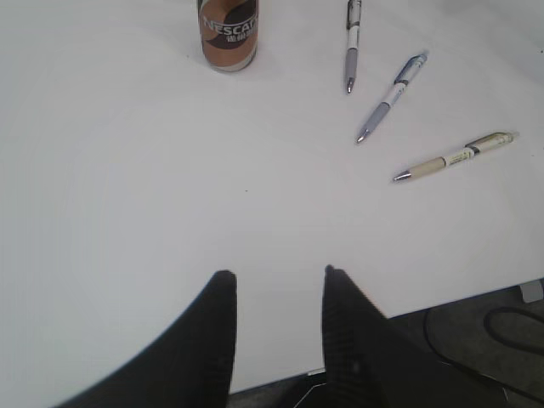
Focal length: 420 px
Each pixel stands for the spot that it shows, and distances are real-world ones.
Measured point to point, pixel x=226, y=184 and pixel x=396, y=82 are 21.6 cm apart.
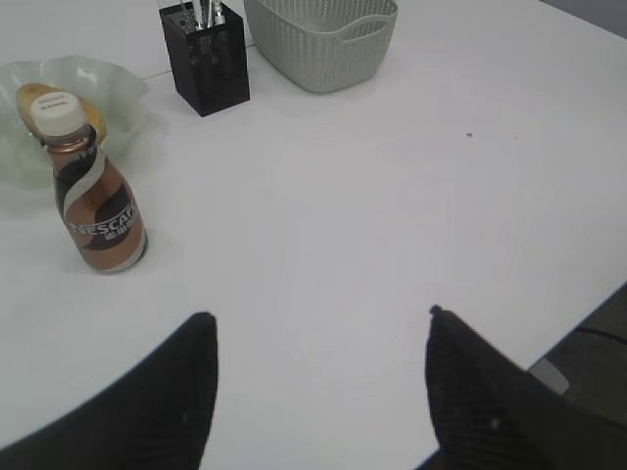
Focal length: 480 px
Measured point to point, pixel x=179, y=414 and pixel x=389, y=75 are 64.6 cm apart.
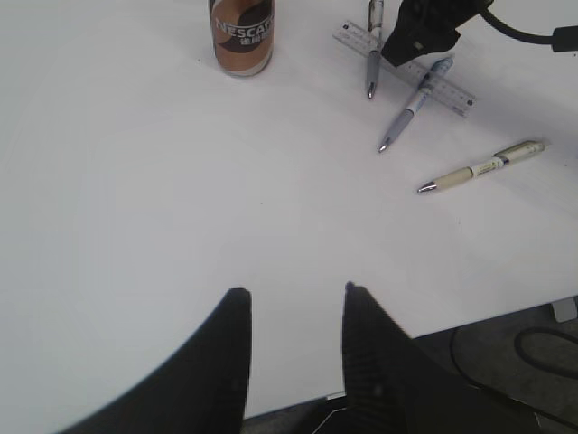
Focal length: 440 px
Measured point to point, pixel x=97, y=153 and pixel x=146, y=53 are 11.9 cm apart.
